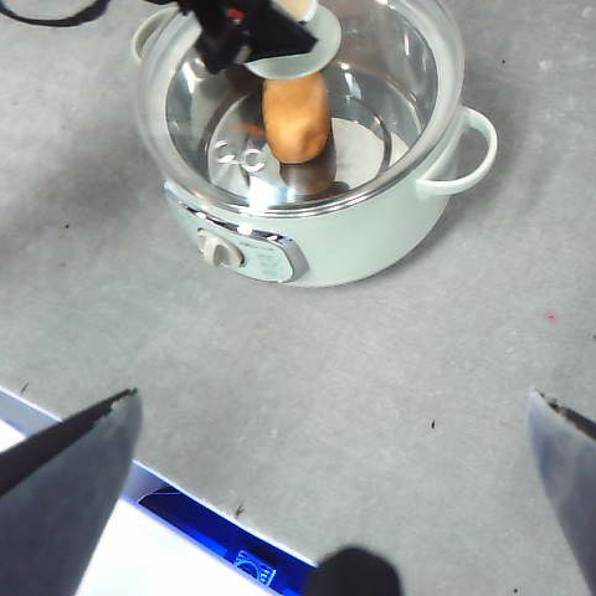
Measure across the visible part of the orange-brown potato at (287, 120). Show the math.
Real size ≈ 5.3 cm
Edge pixels: (263, 124), (329, 114)
Apparent size = √((329 - 263)² + (124 - 114)²) = 67 px
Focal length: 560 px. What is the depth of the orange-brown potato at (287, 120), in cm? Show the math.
Depth = focal length · real size / apparent size = 560 · 5.3 / 67 = 44.3 cm
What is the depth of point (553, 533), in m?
0.41
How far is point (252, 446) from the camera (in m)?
0.45
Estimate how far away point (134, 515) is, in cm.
43.7
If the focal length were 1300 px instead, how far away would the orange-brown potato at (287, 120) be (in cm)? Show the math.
Depth = focal length · real size / apparent size = 1300 · 5.3 / 67 = 102.8 cm
